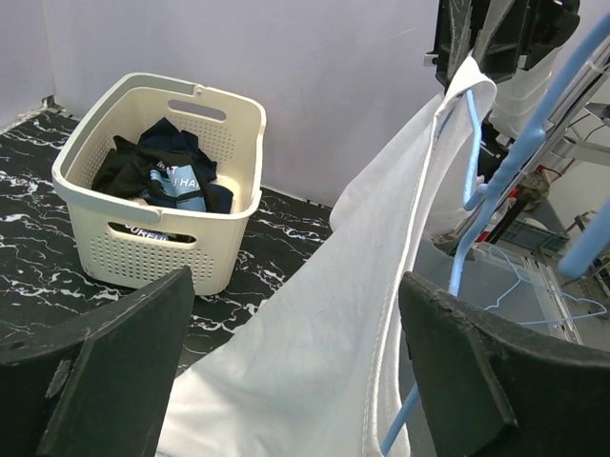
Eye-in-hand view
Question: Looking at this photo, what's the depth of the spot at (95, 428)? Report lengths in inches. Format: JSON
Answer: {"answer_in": 3.1}

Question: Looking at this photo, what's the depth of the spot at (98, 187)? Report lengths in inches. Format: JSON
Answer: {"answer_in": 22.2}

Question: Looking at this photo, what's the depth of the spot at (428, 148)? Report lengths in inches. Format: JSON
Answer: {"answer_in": 9.0}

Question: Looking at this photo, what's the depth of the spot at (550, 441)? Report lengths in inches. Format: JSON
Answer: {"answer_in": 2.4}

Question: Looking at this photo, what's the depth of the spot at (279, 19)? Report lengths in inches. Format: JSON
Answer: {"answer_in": 27.2}

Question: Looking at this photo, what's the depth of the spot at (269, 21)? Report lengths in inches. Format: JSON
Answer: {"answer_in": 27.5}

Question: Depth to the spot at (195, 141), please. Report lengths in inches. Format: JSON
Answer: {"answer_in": 31.0}

